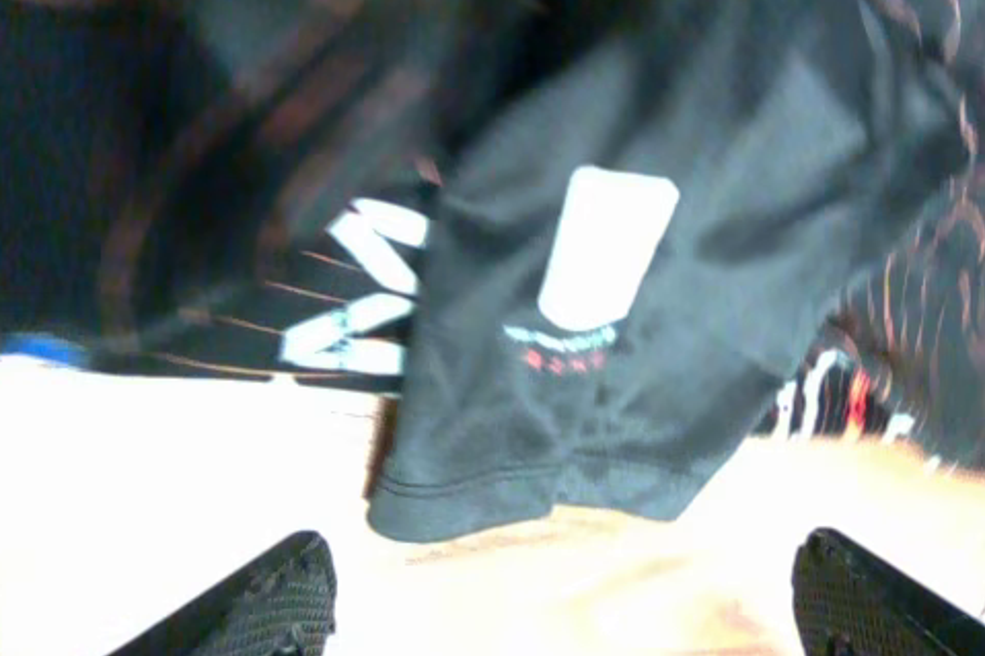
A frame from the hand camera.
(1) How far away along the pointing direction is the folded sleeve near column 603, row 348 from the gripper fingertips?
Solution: Roughly 8.7 centimetres ahead of the tips.
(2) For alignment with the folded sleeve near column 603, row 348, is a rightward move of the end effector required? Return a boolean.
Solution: true
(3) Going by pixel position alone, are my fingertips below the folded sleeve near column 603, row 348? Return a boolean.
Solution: True.
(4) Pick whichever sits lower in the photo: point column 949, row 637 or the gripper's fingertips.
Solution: In the photo, point column 949, row 637 appears lower than the gripper's fingertips.
